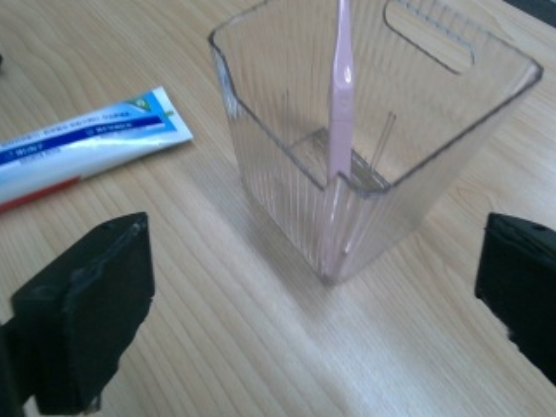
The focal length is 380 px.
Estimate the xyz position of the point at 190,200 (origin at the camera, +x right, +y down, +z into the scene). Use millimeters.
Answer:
(-57, -5, 248)

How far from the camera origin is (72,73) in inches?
12.33

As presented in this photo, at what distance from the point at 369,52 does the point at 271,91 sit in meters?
0.06

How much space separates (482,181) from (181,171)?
20.5cm

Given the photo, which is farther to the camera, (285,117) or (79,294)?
(285,117)

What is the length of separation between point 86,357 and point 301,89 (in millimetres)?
200

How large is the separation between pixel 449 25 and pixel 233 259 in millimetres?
163

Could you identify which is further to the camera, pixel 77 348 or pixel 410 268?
pixel 410 268

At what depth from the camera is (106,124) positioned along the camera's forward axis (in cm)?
25.5

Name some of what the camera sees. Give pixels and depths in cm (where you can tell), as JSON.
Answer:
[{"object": "pink toothbrush", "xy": [339, 105], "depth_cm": 18.7}, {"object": "clear plastic cup", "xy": [374, 131]}, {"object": "blue-and-white toothpaste tube", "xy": [35, 165], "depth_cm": 23.2}]

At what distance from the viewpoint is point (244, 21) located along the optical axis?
0.17m

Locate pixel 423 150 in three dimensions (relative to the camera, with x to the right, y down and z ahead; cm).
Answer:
(8.2, -3.3, 21.2)

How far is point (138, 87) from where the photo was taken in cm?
30.4

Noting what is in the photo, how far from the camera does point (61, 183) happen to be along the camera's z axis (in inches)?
9.62

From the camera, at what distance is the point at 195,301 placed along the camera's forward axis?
0.21 metres

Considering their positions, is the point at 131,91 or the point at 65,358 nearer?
the point at 65,358

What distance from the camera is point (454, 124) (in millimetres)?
185

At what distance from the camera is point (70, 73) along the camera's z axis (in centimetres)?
31.3
